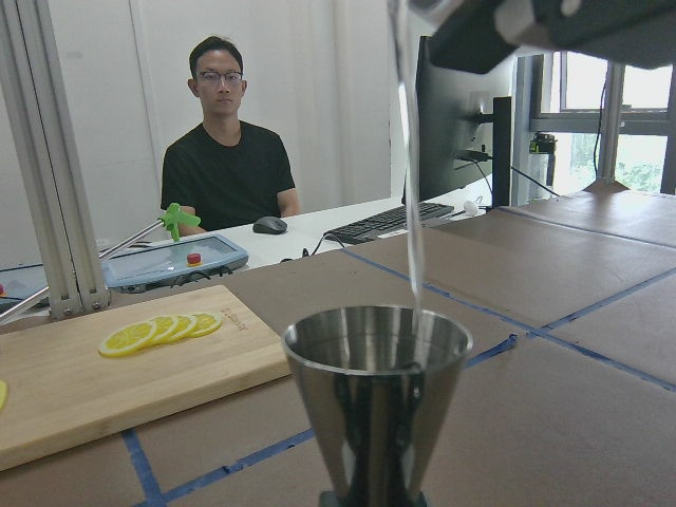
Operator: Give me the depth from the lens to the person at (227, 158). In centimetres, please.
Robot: Roughly 174.5 centimetres.
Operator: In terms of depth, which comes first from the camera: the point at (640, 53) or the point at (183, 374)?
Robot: That would be the point at (640, 53).
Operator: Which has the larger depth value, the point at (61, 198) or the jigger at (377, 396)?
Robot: The point at (61, 198) is more distant.
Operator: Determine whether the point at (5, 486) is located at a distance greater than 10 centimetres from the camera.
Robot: yep
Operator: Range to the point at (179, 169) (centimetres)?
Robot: Depth: 168.7 centimetres.
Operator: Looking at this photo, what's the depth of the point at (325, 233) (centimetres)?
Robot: It's roughly 129.2 centimetres from the lens.
